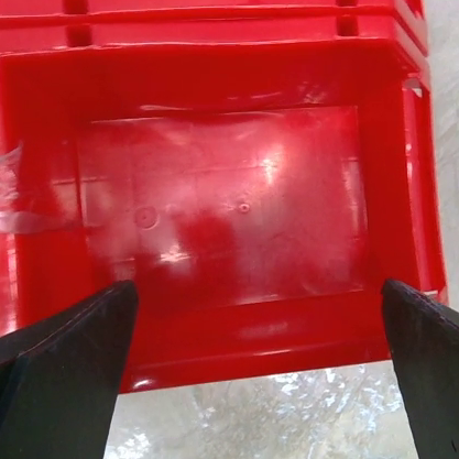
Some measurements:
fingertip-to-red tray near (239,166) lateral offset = 10 millimeters to the left
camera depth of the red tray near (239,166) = 222 millimeters
